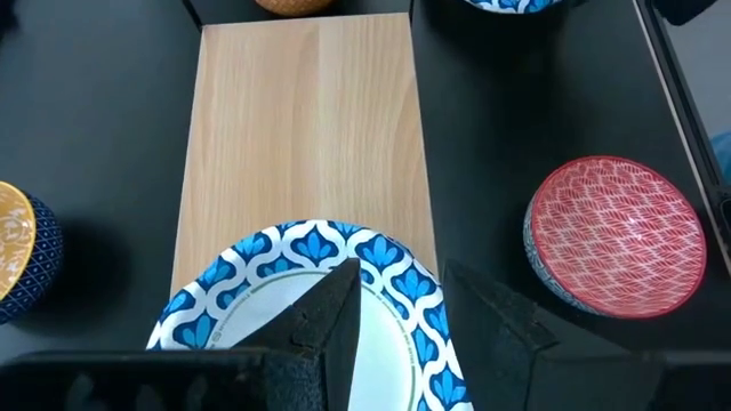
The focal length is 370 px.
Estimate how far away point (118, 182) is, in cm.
33.9
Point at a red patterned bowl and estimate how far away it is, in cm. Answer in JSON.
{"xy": [615, 240], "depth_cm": 30.5}
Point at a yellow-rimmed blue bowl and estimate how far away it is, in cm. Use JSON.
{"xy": [31, 243], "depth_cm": 27.0}
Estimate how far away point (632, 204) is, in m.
0.30
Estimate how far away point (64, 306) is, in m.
0.31
